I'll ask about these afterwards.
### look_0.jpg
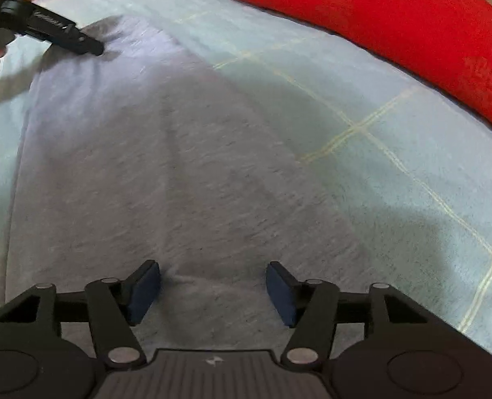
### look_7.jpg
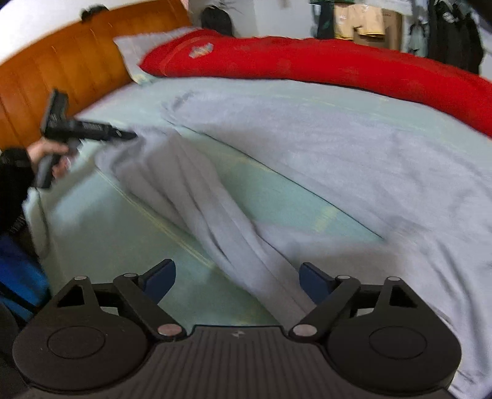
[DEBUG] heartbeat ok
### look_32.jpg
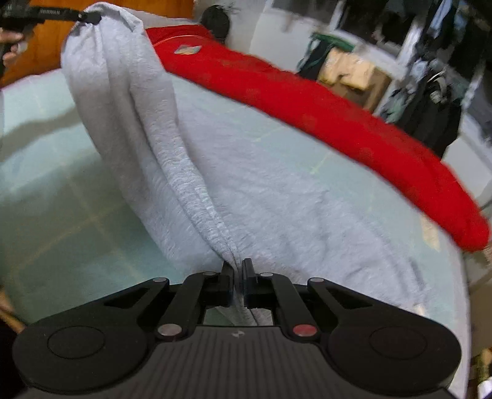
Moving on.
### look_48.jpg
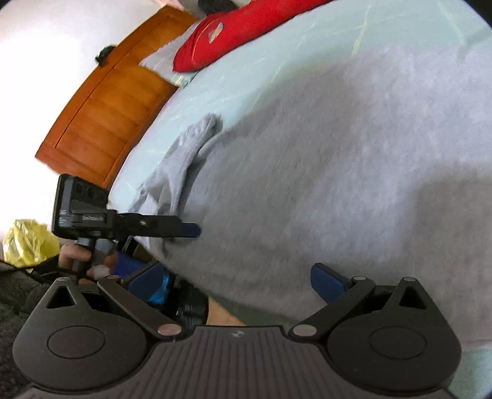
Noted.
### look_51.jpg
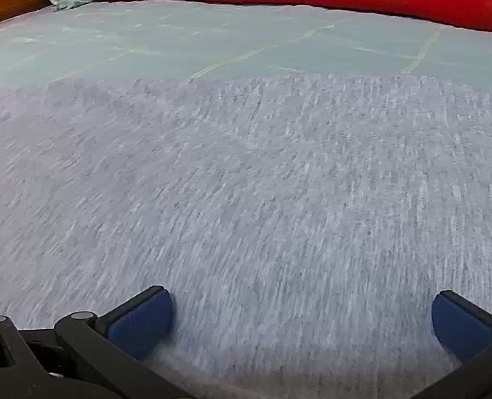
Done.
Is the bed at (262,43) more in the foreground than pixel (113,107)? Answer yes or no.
no
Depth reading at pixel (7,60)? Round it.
51 cm
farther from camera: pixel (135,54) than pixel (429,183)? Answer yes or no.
yes
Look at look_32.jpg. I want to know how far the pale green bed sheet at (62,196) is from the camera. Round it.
27 cm
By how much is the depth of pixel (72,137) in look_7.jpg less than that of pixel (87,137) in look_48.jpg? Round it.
82 cm
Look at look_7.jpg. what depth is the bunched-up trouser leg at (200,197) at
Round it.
28 cm
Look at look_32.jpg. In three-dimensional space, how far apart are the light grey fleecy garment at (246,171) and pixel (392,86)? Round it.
191 cm
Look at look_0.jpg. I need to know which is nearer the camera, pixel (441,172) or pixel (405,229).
pixel (405,229)
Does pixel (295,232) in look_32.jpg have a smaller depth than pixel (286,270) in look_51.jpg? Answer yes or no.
no
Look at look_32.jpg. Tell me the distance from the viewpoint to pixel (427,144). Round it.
106 cm
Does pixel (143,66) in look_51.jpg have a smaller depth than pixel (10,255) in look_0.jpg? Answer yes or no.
no
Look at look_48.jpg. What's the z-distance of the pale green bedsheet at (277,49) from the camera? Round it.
48 cm
